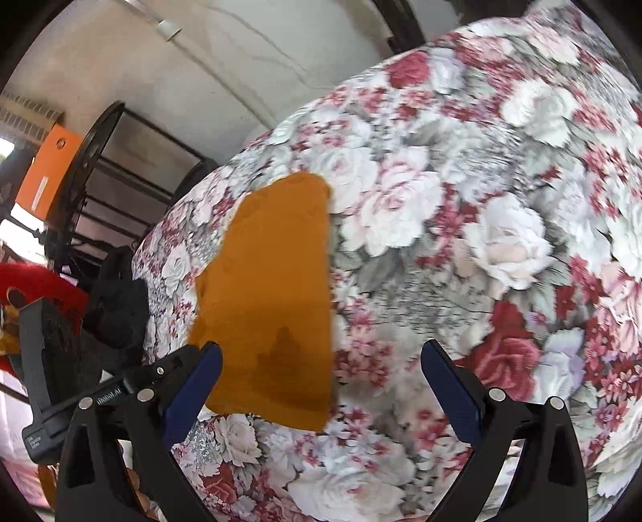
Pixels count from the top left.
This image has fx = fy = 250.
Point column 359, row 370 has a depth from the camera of 184 mm.
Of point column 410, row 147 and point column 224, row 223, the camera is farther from point column 224, row 223.
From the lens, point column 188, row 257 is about 359 mm away.
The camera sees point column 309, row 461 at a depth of 170 mm.
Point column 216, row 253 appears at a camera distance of 305 mm.
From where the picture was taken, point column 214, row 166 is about 662 mm away.
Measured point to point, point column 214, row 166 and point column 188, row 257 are 446 mm apart.
